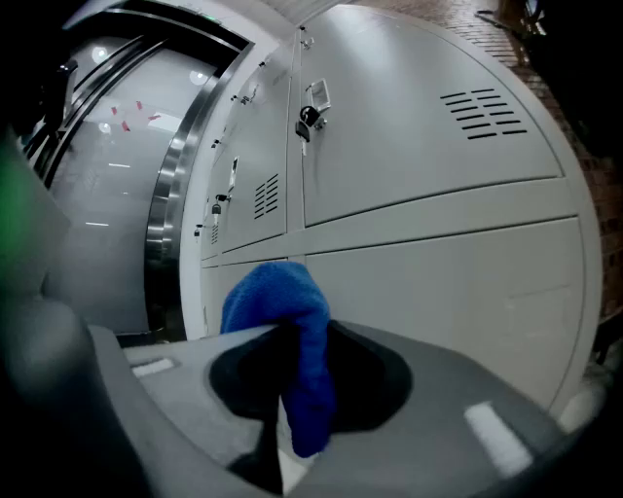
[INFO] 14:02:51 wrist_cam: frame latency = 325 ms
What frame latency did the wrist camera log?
The logged frame latency was 325 ms.

How far is the blue terry cloth at (312, 365) from where the picture was taken, in inches? Number only.
3.5

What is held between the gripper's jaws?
A cloth.

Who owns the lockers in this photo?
Can't tell from the photo.

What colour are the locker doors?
Light grey.

